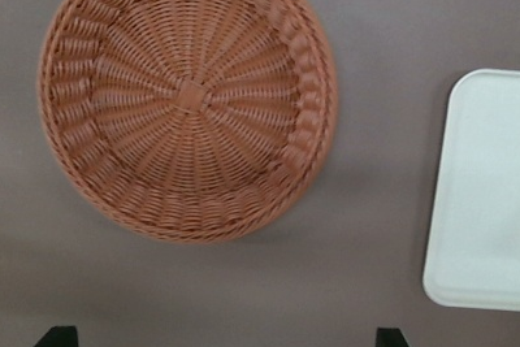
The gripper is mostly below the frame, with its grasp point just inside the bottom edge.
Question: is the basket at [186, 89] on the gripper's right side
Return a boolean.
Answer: false

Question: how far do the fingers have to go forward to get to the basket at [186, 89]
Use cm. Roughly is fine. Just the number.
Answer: 38

